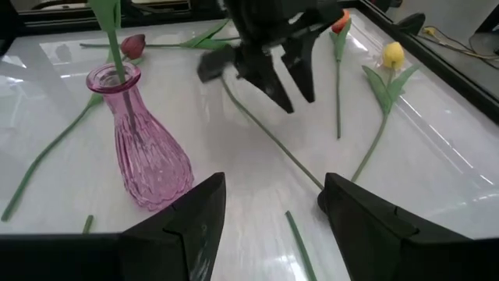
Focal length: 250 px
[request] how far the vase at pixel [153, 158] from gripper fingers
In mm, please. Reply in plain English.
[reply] Straight-line range from the fingertips to the vase at pixel [153, 158]: 152 millimetres.
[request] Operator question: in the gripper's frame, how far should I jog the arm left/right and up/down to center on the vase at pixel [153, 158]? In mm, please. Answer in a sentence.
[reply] The sideways and vertical offset from the gripper's axis to the vase at pixel [153, 158] is 100 millimetres to the left and 36 millimetres down.
